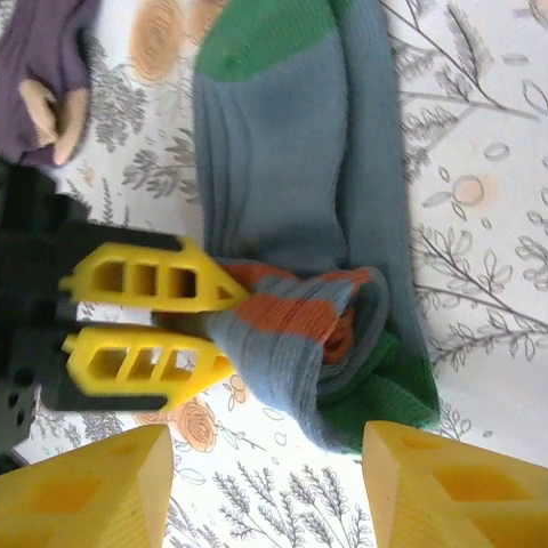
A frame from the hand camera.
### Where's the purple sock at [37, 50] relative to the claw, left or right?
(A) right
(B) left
(B)

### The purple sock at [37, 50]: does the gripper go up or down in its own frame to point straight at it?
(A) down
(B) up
(B)

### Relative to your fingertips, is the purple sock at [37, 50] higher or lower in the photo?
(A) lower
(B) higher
(B)

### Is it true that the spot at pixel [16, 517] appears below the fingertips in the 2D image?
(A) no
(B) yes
(B)

